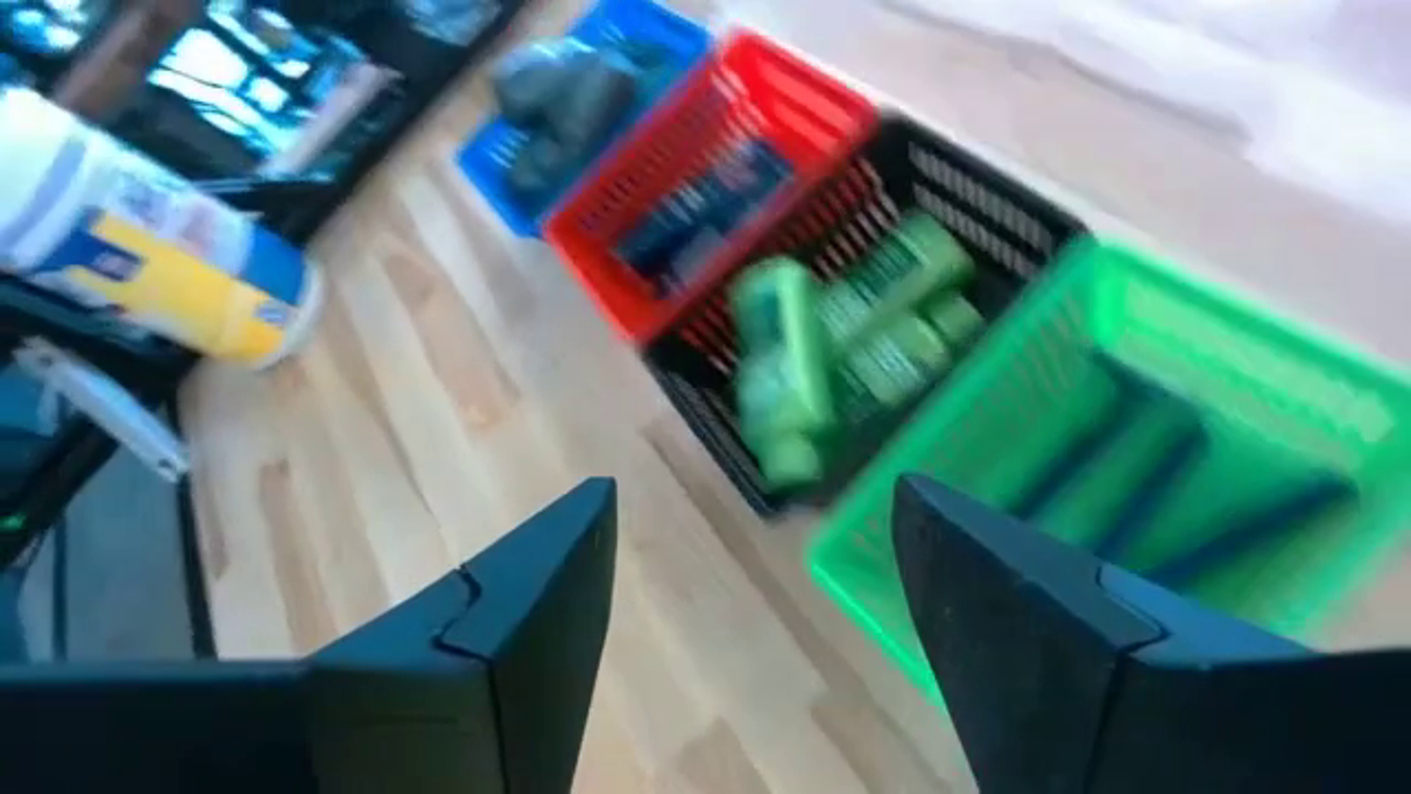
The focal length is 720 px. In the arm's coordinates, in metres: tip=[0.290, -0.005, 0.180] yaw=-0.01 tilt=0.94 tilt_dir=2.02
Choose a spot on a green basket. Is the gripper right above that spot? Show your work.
Green basket: pixel (1301, 406)
Where the gripper would land: (1005, 644)
Offset right in the image ≈ 0.101 m
Offset up in the image ≈ 0.062 m
Image right, in the arm's axes = (cos(yaw), sin(yaw)) = (cos(-0.01), sin(-0.01)) = (1.000, -0.010)
Image up, in the arm's axes = (-sin(yaw), cos(yaw)) = (0.010, 1.000)
Move = offset right · image right + offset up · image up = 0.101 · (1.000, -0.010) + 0.062 · (0.010, 1.000) = (0.102, 0.061) m
New position = tip + move = (0.290, -0.005) + (0.102, 0.061) = (0.392, 0.056) m
Length of the move = √(0.102² + 0.061²) = 0.119 m
Lined up (within 0.02 m)? 0.119 ≥ 0.02, so no
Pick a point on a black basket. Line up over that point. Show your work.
Black basket: pixel (909, 168)
Where the gripper would land: (1005, 644)
Offset right in the image ≈ -0.002 m
Offset up in the image ≈ 0.198 m
Image right, in the arm's axes = (cos(yaw), sin(yaw)) = (cos(-0.01), sin(-0.01)) = (1.000, -0.010)
Image up, in the arm's axes = (-sin(yaw), cos(yaw)) = (0.010, 1.000)
Move = offset right · image right + offset up · image up = -0.002 · (1.000, -0.010) + 0.198 · (0.010, 1.000) = (0.000, 0.198) m
New position = tip + move = (0.290, -0.005) + (0.000, 0.198) = (0.290, 0.193) m
Length of the move = √(0.000² + 0.198²) = 0.198 m
Lined up already (within 0.02 m)? 0.198 ≥ 0.02, so no
